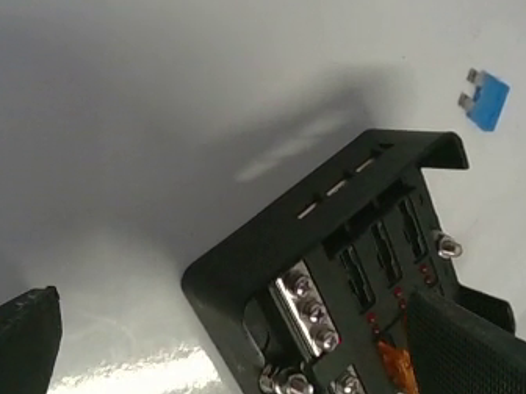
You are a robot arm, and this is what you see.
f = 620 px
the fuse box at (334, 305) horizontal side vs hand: Right
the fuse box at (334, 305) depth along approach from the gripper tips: 0.4in
